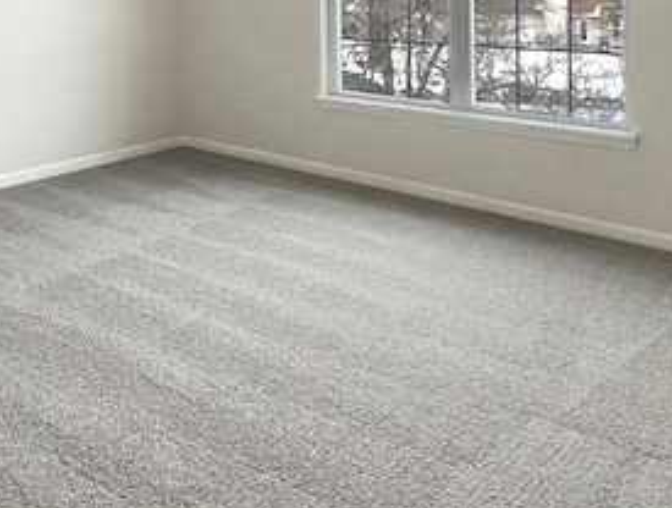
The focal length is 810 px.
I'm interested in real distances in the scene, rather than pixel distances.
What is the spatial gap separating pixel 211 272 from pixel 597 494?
2.12m

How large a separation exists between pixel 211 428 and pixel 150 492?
1.21 ft

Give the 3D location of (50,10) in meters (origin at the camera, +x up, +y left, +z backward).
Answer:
(1.74, 2.04, -5.49)

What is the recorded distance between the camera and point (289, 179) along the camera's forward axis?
5.69 metres

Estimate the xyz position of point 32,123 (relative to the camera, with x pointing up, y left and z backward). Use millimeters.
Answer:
(937, 2166, -5540)

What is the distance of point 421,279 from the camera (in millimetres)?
3895

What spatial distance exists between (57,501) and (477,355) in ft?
5.32

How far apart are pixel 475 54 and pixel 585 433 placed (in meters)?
3.04

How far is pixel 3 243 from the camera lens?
4261mm

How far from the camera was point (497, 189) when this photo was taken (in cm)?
500

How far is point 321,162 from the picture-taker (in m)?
5.88

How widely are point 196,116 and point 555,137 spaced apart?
3119mm

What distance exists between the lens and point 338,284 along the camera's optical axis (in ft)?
12.5

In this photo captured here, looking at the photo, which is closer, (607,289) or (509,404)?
(509,404)

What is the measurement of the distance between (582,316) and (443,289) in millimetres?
600

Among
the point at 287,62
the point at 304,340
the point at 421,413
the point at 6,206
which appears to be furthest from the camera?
the point at 287,62

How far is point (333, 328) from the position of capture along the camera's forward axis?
10.9 feet

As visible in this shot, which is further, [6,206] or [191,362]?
[6,206]

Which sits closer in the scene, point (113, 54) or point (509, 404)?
point (509, 404)

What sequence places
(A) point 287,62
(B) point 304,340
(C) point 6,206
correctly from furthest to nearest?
(A) point 287,62
(C) point 6,206
(B) point 304,340

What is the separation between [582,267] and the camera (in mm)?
4105

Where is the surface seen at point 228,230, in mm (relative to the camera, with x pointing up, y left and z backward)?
(140, 617, -4533)

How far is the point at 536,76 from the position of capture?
4.86 m
